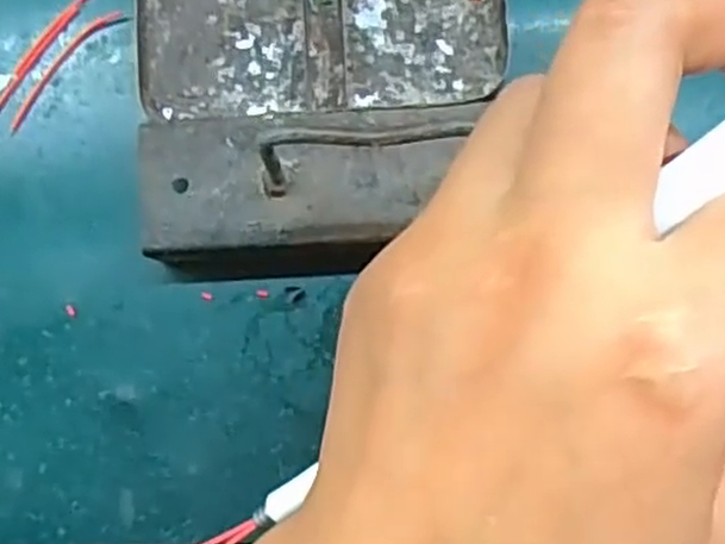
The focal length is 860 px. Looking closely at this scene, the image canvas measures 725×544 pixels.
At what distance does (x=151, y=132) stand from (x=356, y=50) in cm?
6.7

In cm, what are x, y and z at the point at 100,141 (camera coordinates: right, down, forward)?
(-8.4, -4.2, 27.6)

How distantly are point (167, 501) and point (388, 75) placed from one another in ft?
0.485

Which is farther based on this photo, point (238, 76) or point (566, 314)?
point (238, 76)

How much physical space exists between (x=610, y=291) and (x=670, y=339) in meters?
0.011

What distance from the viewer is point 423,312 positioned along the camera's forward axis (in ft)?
0.477

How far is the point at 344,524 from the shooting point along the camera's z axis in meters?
0.149

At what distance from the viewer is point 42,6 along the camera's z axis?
0.280 m

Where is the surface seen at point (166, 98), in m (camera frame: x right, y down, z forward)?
(-0.060, -0.053, 0.264)

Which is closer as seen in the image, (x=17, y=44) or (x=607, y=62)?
(x=607, y=62)

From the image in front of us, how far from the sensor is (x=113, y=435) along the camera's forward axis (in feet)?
0.883

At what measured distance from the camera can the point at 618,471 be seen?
0.415ft

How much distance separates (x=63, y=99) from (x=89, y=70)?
1.2 centimetres

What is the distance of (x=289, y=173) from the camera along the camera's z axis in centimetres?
24.9

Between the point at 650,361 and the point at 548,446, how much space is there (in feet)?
0.066

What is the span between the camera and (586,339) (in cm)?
12.8

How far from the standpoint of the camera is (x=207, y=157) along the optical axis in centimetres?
25.2

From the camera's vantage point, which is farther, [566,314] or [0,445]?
[0,445]

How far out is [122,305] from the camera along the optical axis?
0.891ft

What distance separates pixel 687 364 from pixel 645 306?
10 mm

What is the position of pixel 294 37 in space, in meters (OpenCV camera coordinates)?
(-0.021, -0.073, 0.266)
